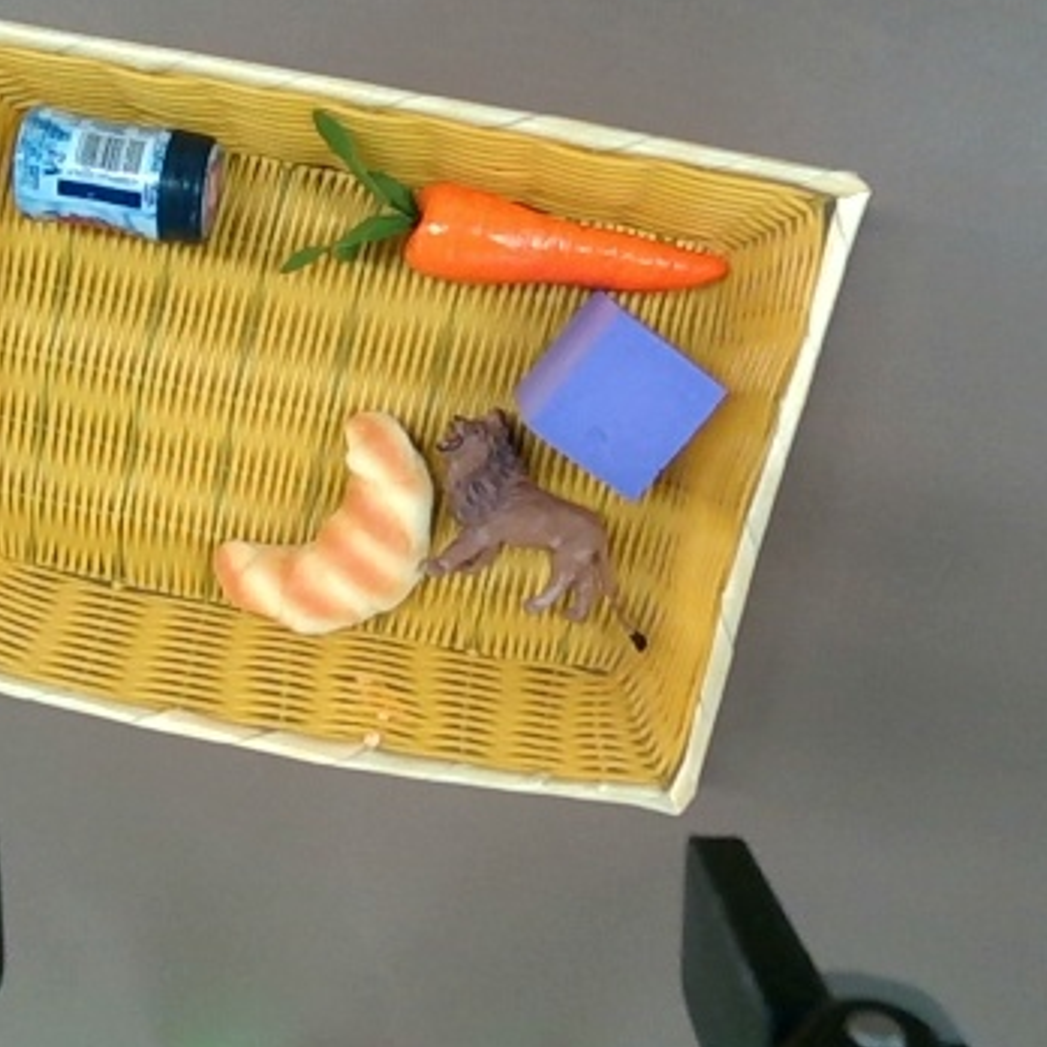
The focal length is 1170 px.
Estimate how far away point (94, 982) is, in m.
0.637
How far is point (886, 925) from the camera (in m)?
0.614
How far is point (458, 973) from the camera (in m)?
0.630
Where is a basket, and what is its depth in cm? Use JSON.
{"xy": [100, 404], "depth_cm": 55.3}
